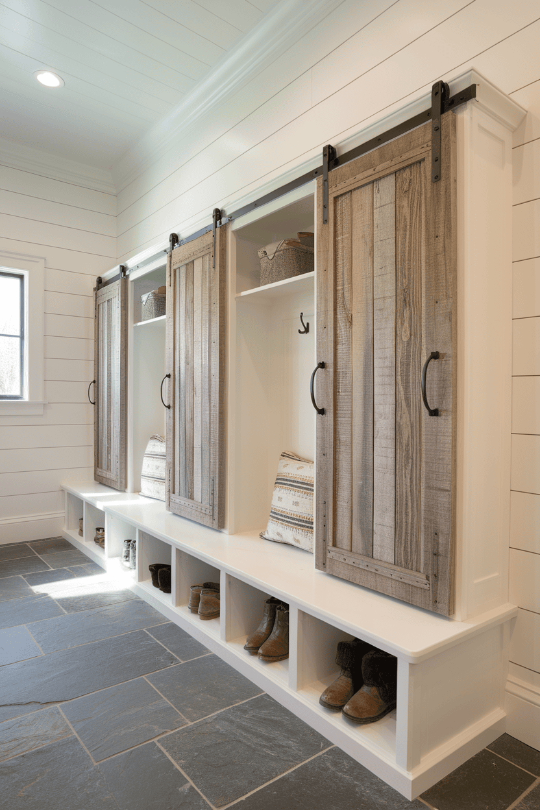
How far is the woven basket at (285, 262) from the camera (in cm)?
232.4
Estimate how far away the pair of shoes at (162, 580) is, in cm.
257.8
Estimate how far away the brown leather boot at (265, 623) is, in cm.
197.5
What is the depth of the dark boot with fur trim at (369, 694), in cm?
154.8
